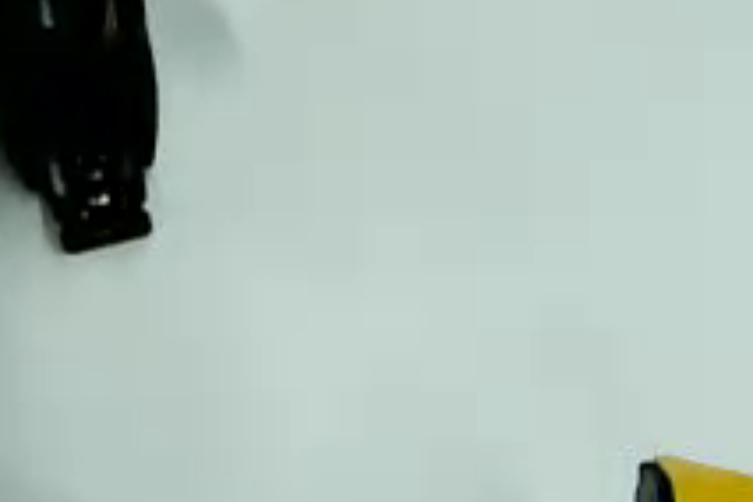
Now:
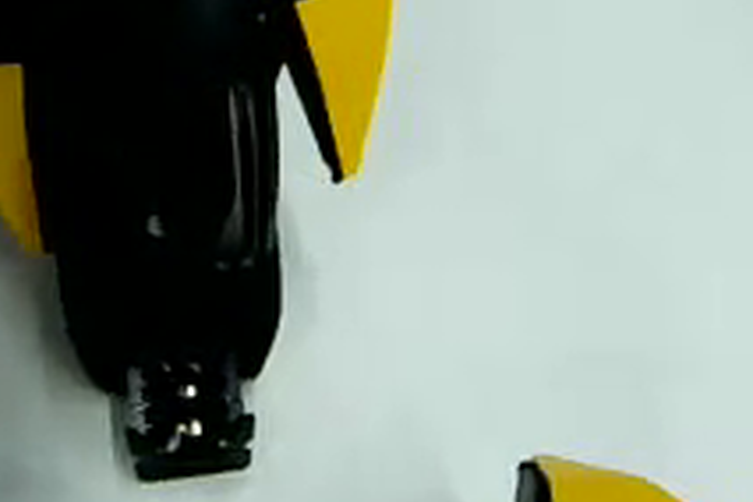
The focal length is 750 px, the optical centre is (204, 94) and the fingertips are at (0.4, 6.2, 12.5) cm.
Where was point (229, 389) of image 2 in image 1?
[127, 170]
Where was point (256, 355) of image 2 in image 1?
[146, 146]
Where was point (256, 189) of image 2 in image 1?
[125, 0]
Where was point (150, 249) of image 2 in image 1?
[45, 39]
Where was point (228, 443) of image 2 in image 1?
[132, 213]
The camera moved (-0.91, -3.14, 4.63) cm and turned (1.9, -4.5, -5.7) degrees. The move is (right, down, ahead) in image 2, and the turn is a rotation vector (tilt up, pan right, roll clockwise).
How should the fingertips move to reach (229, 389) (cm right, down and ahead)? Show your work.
Same point in image 1: (127, 170)
Lens distortion: too large to triangulate
Estimated depth ≈ 14.8 cm
Right of the camera ≈ 0.5 cm
Down from the camera ≈ 6.1 cm
From the fingertips = (right, down, depth) − fingertips = (0.5, 6.1, 14.8) − (0.4, 6.2, 12.5) = (0.1, -0.1, 2.3) cm
Between the fingers? no
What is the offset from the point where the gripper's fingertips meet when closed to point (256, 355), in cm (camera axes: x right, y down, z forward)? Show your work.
Same point in image 1: (146, 146)
Lens distortion: small
Corrected for the turn = (146, 146) rotated by (-1.9, 4.5, 5.7) degrees = (199, 168)
Shift in y = 168 − 355 = -187 px
Pixels from centre = 168 − 94 = 74 px
Depth = (focal length × move down − pixels from centre × move ahead) / shift = (750 × (-3.14) − 74 × 4.63) / (-187) = (-2355 − 342.62) / (-187) = -2697.62 / (-187) = 14.4 cm
Right of the camera ≈ 1.0 cm
Down from the camera ≈ 5.2 cm
From the fingertips = (right, down, depth) − fingertips = (1.0, 5.2, 14.4) − (0.4, 6.2, 12.5) = (0.6, -1.0, 1.9) cm
Between the fingers? no
